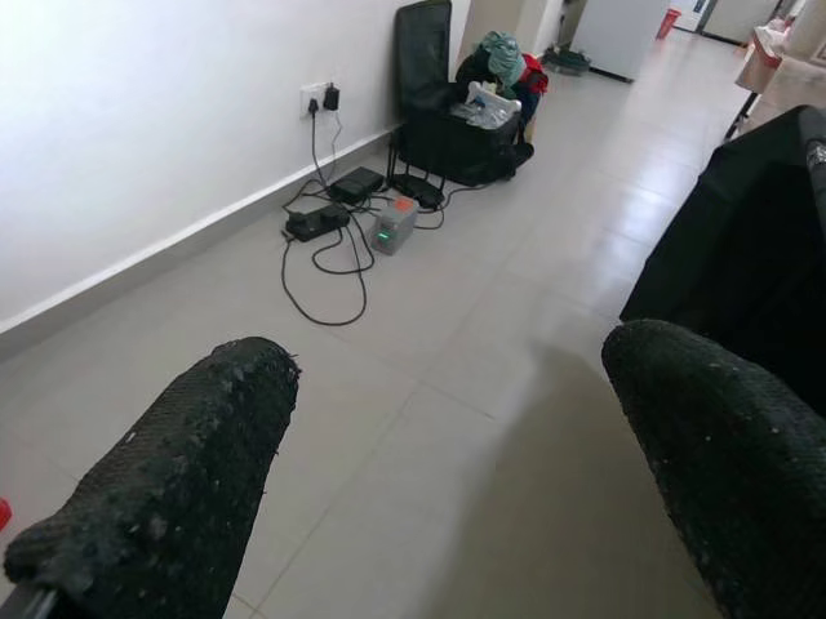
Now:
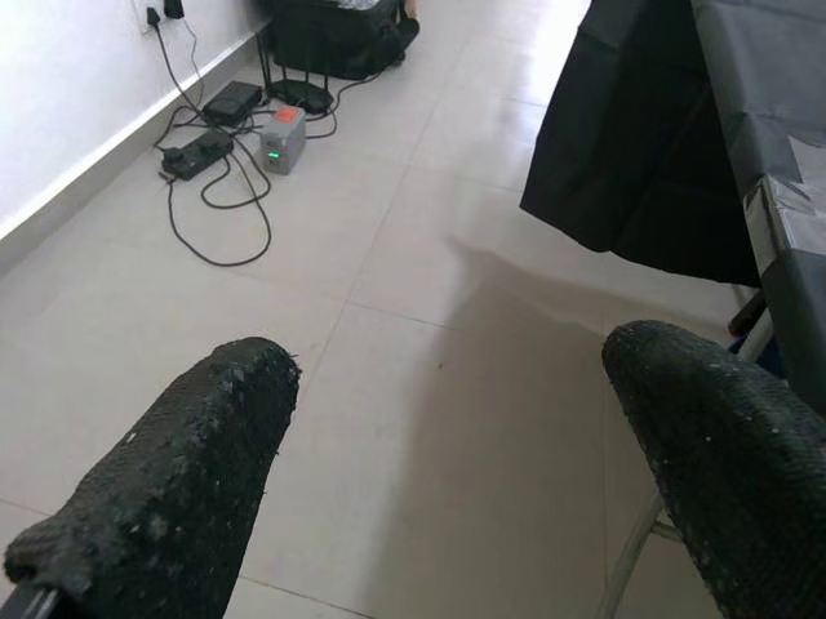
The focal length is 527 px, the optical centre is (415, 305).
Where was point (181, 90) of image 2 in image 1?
[317, 167]
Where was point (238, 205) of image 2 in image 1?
[342, 273]
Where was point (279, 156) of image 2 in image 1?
[388, 238]
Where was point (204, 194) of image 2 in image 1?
[315, 256]
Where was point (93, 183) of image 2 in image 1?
[226, 229]
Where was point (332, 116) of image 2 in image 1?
[440, 213]
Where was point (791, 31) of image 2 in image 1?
out of view
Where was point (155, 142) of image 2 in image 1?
[284, 205]
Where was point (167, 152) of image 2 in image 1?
[292, 215]
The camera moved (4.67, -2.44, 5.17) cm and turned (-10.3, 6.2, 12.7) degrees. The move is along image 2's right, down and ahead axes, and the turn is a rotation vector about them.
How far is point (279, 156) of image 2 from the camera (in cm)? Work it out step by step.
Same point in image 1: (388, 238)
Lens distortion: small
Corrected for the turn = (388, 238) rotated by (10.3, -6.2, -12.7) degrees = (303, 152)
Shift in x = 303 - 279 = 24 px
Pixels from centre = 303 - 415 = -112 px
Depth = (focal length * move right - pixels from centre * move ahead) / shift = (527 * 4.67 - (-112) * 5.17) / 24 = (2461.09 - (-579.04)) / 24 = 3040.13 / 24 = 126.7 cm
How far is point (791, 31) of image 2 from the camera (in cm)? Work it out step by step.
Same point in image 1: out of view, so can't triangulate
Depth: about 40.2 cm
